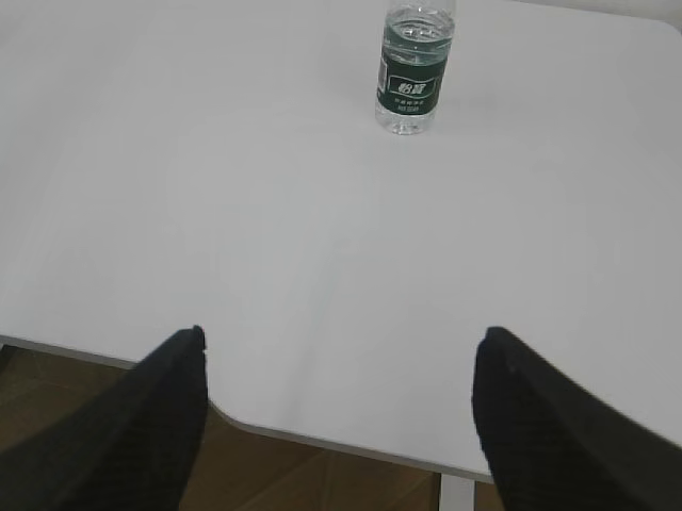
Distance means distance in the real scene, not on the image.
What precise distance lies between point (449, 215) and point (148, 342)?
0.26 m

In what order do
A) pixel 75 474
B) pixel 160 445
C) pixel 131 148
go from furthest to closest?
pixel 131 148, pixel 160 445, pixel 75 474

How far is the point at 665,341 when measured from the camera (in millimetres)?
388

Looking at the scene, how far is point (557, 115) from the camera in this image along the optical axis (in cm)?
54.5

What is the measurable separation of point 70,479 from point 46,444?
1.3 cm

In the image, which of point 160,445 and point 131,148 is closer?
point 160,445

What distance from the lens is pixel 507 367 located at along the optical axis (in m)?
0.10

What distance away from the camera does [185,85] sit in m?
0.54

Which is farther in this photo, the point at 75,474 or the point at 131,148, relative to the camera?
the point at 131,148

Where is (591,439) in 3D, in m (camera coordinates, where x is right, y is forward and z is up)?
(0.035, 0.075, -0.029)

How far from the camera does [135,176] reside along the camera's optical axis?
0.46 metres

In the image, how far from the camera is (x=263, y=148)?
19.39 inches

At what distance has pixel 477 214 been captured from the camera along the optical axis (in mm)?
456

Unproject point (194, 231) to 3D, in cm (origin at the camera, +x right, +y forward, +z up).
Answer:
(-12.1, 42.7, 0.3)

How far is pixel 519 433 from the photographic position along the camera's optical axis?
3.77 inches

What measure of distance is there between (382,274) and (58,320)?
0.779 ft

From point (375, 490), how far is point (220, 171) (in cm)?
86.4
